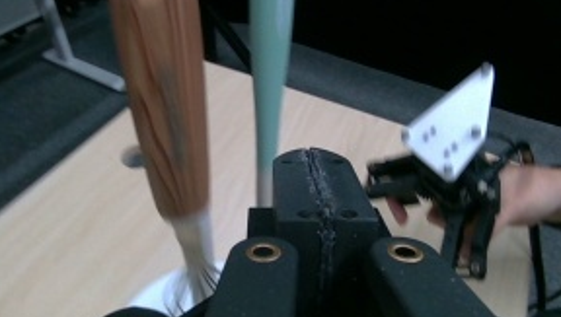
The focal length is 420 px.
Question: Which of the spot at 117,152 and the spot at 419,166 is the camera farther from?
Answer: the spot at 117,152

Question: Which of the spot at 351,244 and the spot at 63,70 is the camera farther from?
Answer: the spot at 63,70

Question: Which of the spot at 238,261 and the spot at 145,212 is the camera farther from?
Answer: the spot at 145,212

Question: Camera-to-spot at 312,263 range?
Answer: 8.0 cm

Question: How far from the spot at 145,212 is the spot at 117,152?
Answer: 12.3 cm

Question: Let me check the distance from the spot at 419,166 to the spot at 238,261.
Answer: 31.3 cm

